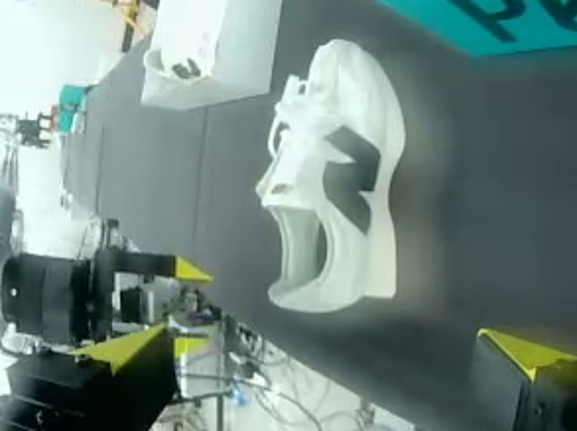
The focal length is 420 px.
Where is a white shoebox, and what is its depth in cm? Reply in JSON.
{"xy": [213, 61], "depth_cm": 55.3}
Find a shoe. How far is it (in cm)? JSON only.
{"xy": [335, 136], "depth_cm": 40.0}
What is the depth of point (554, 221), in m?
0.296
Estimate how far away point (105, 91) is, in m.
1.776
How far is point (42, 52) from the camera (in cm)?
370.5
